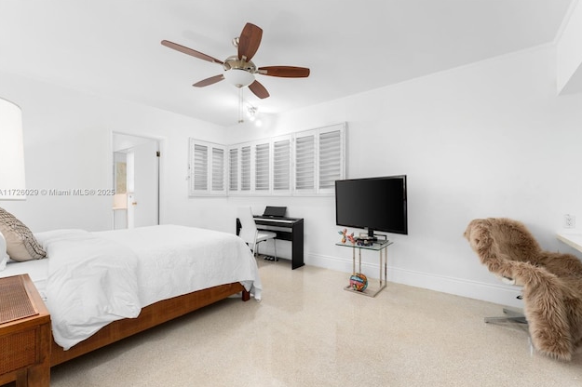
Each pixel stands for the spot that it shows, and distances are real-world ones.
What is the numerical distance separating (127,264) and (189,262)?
502mm

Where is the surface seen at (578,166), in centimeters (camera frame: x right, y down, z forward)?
(264, -25, 245)

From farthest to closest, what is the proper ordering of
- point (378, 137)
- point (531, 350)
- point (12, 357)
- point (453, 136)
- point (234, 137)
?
point (234, 137) > point (378, 137) > point (453, 136) > point (531, 350) > point (12, 357)

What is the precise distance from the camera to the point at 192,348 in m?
1.99

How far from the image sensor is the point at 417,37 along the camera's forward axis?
245 cm

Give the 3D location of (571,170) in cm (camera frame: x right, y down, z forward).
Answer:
(260, -21, 248)

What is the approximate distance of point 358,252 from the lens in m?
3.83

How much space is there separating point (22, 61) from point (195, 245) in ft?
9.03

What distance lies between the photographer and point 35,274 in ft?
5.68

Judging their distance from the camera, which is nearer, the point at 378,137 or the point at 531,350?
the point at 531,350

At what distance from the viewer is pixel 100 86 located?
353cm

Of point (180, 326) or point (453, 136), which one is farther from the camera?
point (453, 136)

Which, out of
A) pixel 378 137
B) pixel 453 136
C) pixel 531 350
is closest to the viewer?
pixel 531 350

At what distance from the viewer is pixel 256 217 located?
463 centimetres

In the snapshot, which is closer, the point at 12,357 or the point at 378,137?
the point at 12,357

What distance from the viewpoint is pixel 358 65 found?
9.77 feet

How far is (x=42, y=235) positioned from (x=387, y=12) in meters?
3.58

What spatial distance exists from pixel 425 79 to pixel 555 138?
4.65 feet

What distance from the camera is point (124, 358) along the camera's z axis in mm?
1879

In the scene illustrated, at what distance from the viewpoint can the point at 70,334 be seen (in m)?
1.58

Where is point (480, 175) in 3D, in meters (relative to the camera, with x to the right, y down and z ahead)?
(2.05, -0.20, 2.90)

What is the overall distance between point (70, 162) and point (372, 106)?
4070 mm

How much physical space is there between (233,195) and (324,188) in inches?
85.6
